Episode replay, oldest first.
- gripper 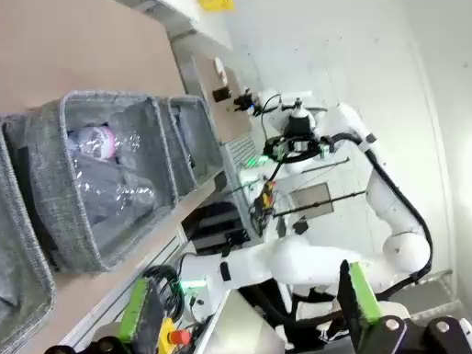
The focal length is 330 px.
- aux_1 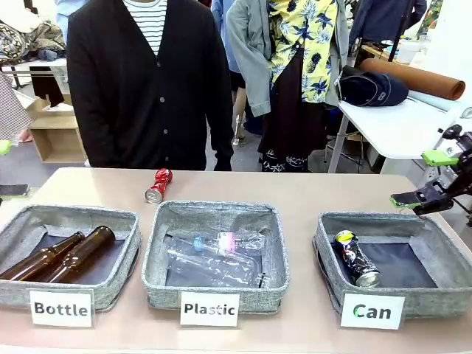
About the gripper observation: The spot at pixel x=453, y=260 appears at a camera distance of 3.23 metres.
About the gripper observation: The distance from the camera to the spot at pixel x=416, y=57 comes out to 2.96 metres.
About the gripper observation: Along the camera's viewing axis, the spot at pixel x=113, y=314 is 0.64 metres out.
